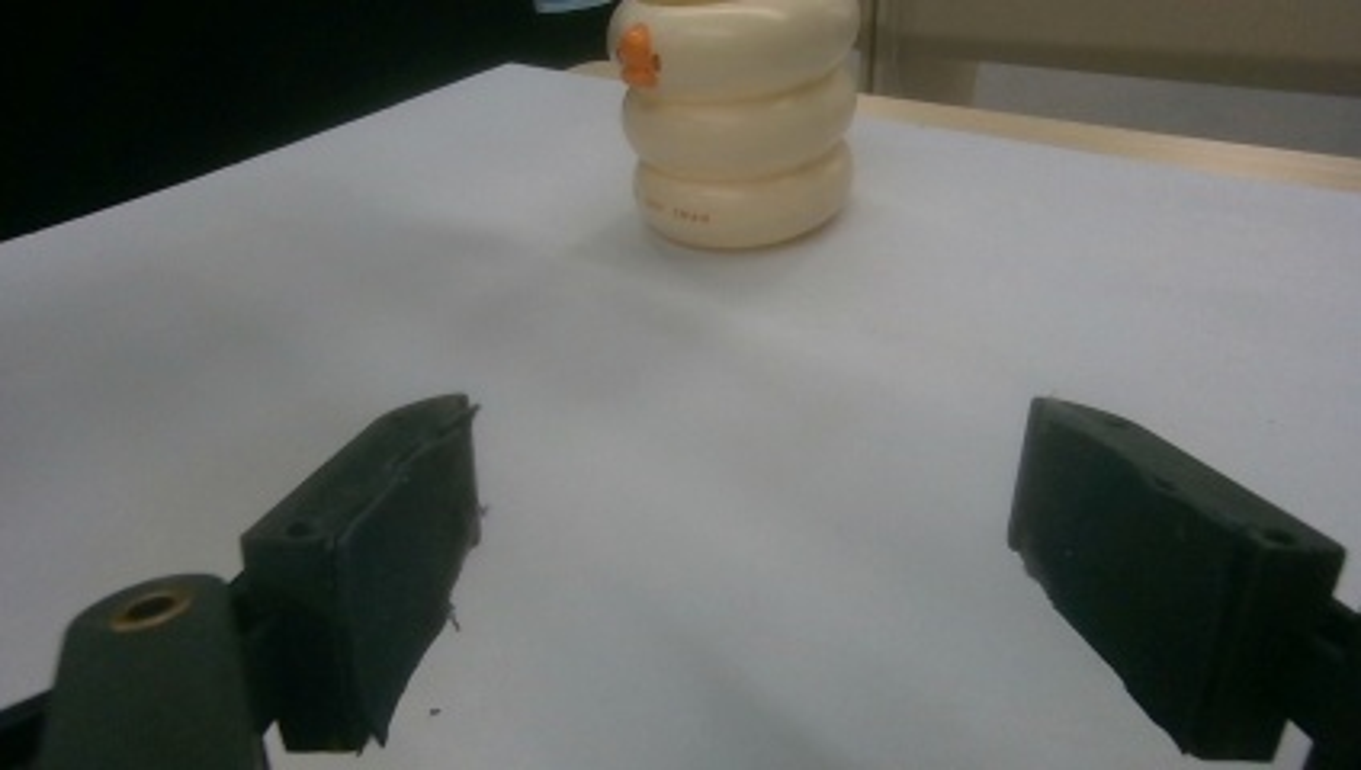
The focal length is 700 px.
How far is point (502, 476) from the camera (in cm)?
21.7
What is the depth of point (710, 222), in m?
0.296
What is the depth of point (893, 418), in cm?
22.0
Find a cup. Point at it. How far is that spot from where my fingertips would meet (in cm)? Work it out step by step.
Where the fingertips would meet: pixel (734, 438), depth ≈ 11.2 cm
Cup: pixel (739, 136), depth ≈ 27.0 cm
Forward = object depth − fingertip depth = 27.0 − 11.2 = 15.8 cm
Right of the fingertips ≈ 1.5 cm
Down from the fingertips ≈ -10.6 cm
Straight-line distance = √(forward² + right² + down²) = √(15.8² + 1.5² + (-10.6)²) = 19.1 cm
